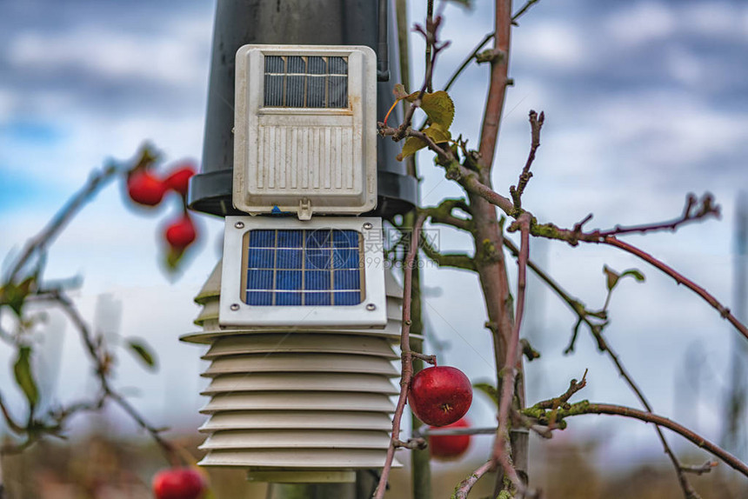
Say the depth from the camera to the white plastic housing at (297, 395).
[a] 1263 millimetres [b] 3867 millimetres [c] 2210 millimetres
a
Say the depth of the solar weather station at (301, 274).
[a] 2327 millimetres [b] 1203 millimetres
b
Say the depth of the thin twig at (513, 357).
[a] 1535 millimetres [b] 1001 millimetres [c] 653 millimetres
b
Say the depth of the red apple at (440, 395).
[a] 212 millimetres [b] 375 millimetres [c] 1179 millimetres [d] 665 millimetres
c
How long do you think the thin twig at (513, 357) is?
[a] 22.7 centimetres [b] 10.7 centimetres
a
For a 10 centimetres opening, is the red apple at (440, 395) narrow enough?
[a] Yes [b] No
a
